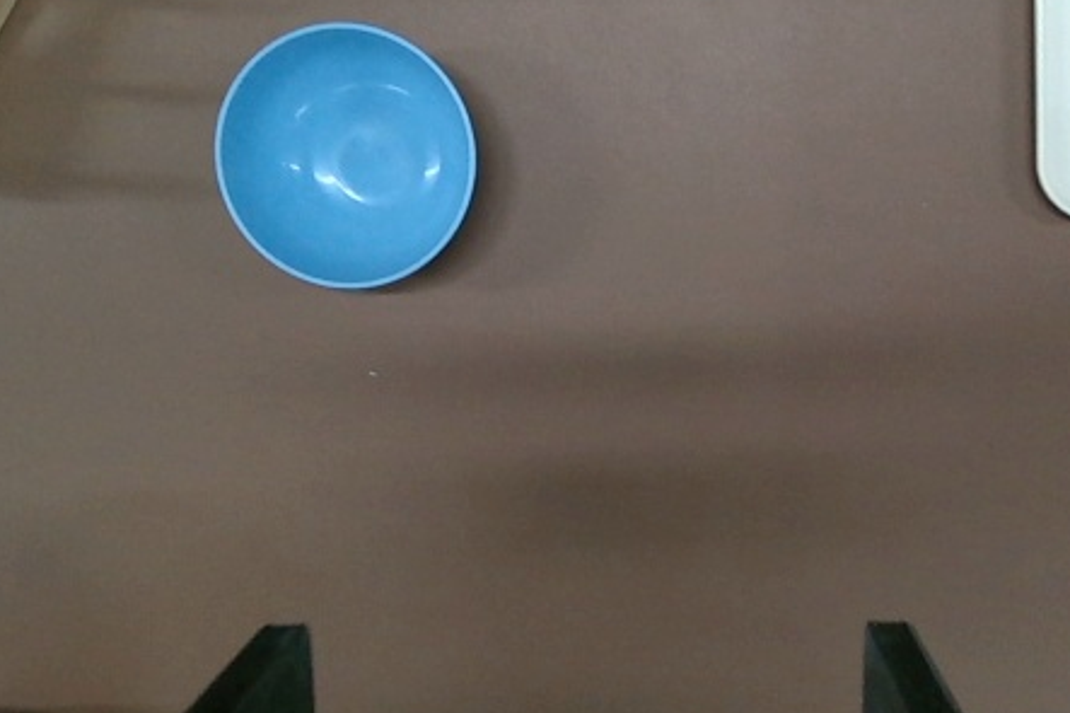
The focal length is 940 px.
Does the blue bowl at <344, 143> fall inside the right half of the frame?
no
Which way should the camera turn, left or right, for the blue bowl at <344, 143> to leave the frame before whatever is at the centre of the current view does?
right
